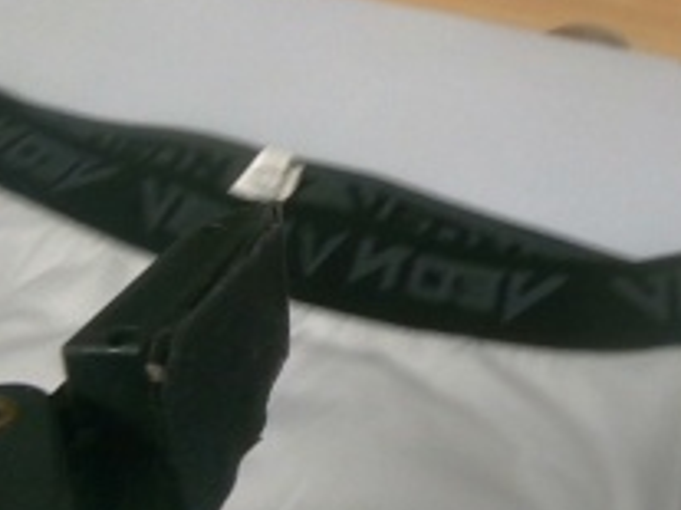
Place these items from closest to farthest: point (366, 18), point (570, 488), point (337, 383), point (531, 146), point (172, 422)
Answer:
point (172, 422)
point (570, 488)
point (337, 383)
point (531, 146)
point (366, 18)

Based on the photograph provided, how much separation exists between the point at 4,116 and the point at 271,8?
12.6cm

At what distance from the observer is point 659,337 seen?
0.21 m

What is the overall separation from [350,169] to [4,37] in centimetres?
20.4

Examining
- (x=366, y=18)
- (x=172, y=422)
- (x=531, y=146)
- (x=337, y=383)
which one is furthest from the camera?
(x=366, y=18)

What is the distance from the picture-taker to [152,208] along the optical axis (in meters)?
0.28

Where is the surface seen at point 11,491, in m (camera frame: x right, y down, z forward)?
(-0.024, 0.018, 0.060)

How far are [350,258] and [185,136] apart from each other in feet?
0.33

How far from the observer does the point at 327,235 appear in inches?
10.23

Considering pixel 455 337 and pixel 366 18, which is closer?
pixel 455 337

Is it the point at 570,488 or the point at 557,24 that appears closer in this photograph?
the point at 570,488

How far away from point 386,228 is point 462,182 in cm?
3.5

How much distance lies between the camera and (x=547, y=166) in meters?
0.26

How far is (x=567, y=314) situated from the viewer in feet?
0.73

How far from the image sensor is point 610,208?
0.24 meters

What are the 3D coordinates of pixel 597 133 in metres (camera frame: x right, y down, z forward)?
(0.101, -0.048, 0.267)

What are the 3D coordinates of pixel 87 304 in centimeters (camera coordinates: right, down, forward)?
(-8.5, 1.6, 26.7)

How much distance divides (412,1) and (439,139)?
0.13 metres

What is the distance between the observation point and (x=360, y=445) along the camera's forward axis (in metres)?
0.21

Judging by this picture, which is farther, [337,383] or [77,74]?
[77,74]

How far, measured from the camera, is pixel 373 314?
0.24m

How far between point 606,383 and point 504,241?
0.203ft

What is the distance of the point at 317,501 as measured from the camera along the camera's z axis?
0.21 m
